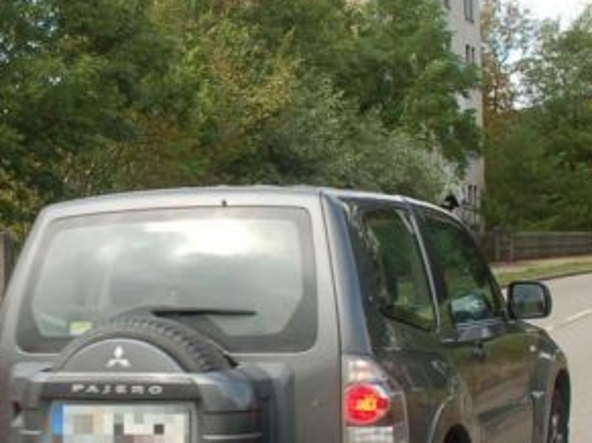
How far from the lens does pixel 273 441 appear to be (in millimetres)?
4893

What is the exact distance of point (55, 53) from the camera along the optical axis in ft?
67.7

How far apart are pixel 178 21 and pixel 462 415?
27.1 meters

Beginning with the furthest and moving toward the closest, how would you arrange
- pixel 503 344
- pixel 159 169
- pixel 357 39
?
pixel 357 39 > pixel 159 169 > pixel 503 344

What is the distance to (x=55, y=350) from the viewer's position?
520 centimetres

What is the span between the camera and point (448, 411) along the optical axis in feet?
17.9

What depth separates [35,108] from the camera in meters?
20.2

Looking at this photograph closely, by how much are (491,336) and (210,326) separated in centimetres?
196

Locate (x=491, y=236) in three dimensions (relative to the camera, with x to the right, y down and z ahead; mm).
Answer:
(7913, 614, 57280)

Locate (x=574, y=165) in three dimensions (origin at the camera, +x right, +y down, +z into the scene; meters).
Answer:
(14.59, -2.98, 74.37)

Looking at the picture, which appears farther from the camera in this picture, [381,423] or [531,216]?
[531,216]

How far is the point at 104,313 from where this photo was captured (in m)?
5.24

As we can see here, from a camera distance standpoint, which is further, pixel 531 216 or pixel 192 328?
pixel 531 216

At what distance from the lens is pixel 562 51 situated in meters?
74.7

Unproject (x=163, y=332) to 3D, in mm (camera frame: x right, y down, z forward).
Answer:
(-478, 401, 4918)

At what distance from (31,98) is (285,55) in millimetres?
16755

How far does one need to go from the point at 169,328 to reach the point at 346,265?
2.28ft

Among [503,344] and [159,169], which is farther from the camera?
[159,169]

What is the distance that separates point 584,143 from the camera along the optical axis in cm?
7351

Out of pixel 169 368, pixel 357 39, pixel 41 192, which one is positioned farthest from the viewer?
pixel 357 39

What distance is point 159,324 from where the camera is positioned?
4.97m

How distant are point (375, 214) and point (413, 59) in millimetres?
40185

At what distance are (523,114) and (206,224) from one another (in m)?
72.7
